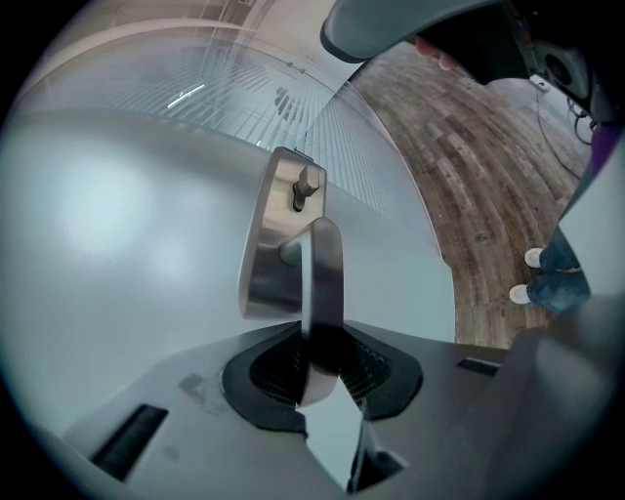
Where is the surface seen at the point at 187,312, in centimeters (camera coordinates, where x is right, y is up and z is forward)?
(-13.9, -6.9, 12.7)

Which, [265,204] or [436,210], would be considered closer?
[265,204]

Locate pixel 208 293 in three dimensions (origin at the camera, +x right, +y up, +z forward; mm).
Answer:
(-122, -49, 146)

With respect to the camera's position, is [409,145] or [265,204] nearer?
[265,204]

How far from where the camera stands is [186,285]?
0.439 feet

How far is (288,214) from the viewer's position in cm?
12.7

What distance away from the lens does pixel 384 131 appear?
125.5 centimetres

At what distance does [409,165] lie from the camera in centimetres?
108.8

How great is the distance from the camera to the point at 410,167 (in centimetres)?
107.6

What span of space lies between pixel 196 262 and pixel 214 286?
0.036 m

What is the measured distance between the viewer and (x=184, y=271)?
13.7cm

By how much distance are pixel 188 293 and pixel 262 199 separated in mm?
133

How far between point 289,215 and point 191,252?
13.1 centimetres

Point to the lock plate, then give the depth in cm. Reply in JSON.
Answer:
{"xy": [275, 234], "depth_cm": 12.1}

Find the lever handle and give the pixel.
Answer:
[321,263]

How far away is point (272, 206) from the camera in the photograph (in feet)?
0.406

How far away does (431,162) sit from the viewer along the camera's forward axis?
909 mm

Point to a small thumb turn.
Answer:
(305, 186)

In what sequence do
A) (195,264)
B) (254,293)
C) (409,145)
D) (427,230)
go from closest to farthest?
(254,293) < (195,264) < (427,230) < (409,145)

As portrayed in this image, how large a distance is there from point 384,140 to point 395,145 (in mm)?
364
